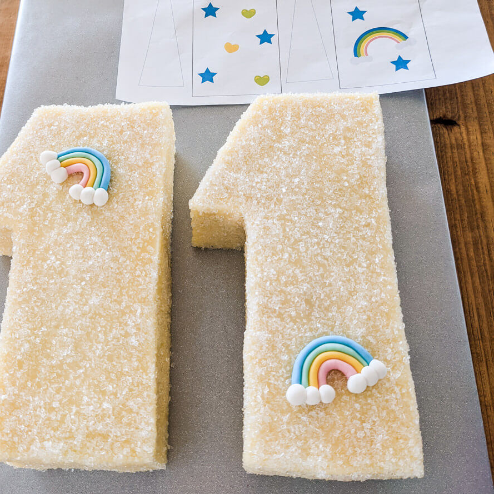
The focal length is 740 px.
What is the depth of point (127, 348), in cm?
43.3
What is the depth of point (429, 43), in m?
0.59
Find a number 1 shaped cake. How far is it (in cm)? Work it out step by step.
Position in the image: (314, 288)
Edge pixels: (287, 96), (342, 479)
Apparent size = √((342 − 287)² + (479 − 96)²) = 387 px
Real size ≈ 23.0 cm
Depth = focal length × real size / apparent size = 740 × 23.0 / 387 = 44.0 cm
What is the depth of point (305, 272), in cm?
44.2
